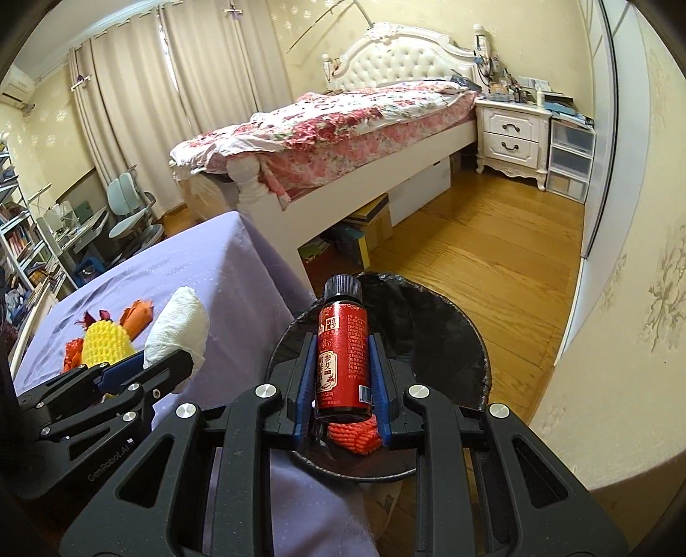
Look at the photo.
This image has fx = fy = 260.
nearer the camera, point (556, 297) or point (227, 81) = point (556, 297)
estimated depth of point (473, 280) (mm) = 952
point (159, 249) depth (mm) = 373
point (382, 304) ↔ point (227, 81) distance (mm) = 3186
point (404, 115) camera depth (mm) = 961
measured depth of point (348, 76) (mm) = 2239
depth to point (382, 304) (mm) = 378
